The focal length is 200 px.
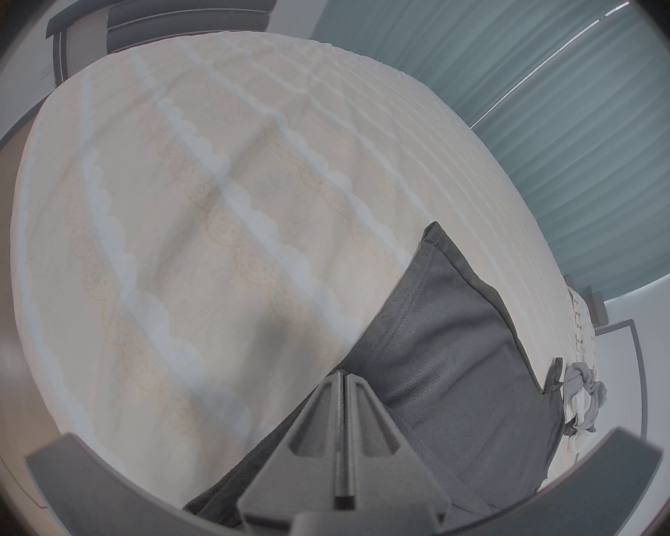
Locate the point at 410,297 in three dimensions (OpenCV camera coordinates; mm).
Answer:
(55, 21, 139)

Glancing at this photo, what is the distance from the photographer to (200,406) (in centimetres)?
6.9

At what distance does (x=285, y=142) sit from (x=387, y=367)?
0.187 metres

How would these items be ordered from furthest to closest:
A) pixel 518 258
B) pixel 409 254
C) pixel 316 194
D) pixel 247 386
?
pixel 518 258, pixel 409 254, pixel 316 194, pixel 247 386

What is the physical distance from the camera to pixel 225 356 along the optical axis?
0.083 m

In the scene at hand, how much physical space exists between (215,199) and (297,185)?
0.058 metres

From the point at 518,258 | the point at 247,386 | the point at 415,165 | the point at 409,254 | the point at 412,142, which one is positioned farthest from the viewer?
the point at 518,258

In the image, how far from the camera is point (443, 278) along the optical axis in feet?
0.530

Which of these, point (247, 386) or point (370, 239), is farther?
point (370, 239)

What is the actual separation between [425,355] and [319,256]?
0.330ft

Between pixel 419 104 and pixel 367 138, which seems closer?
pixel 367 138

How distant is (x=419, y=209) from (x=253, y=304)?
18.2 centimetres

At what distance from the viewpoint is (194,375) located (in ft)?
0.242

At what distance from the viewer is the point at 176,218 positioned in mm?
93

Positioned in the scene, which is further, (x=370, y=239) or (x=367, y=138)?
(x=367, y=138)

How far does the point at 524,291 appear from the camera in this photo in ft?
0.894

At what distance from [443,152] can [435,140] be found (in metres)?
0.041

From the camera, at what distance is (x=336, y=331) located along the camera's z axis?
112 mm

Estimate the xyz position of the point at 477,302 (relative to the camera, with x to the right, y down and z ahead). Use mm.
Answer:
(143, 34, 169)

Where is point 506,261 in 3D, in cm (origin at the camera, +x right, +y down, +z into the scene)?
(29.6, -1.5, 27.1)

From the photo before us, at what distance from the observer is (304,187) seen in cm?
14.1

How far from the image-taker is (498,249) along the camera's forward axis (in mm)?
269

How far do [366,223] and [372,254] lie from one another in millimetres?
27
